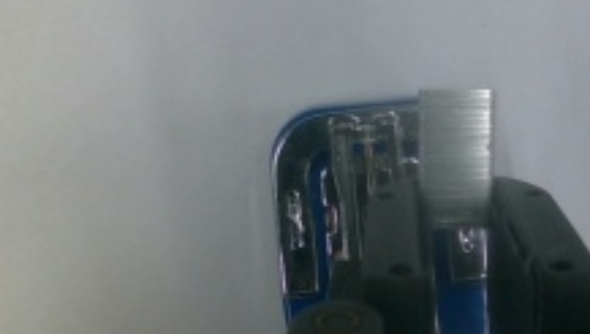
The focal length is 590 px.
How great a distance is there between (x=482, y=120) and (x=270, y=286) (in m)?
0.09

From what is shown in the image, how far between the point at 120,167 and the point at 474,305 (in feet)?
0.35

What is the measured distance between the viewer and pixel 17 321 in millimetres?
185

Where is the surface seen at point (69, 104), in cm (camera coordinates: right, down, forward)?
(-6.3, -1.8, 18.5)

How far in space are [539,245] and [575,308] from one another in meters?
0.01

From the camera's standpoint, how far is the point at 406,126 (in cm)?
14.1

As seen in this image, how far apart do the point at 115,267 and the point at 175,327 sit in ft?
0.08

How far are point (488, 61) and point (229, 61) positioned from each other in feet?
0.24

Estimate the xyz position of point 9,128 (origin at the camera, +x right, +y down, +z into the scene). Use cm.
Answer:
(-8.1, -1.1, 18.9)

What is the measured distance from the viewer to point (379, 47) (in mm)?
166

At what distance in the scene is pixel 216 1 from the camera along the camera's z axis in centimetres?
17.7

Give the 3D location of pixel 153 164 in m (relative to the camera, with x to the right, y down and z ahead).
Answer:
(-0.039, -0.001, 0.179)

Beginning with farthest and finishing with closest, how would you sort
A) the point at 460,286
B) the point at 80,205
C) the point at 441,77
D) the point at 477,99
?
1. the point at 80,205
2. the point at 441,77
3. the point at 460,286
4. the point at 477,99

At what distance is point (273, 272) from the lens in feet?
0.56

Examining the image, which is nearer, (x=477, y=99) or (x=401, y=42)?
(x=477, y=99)

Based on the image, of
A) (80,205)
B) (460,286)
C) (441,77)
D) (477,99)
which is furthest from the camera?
(80,205)

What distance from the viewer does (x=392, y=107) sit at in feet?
0.50

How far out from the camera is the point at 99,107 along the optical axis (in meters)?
0.18

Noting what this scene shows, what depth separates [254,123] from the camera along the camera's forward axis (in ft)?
0.57

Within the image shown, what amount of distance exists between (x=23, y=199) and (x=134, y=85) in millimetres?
47

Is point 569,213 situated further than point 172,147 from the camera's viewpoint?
No

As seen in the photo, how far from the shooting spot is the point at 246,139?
0.17 meters

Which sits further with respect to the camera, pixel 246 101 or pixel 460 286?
pixel 246 101
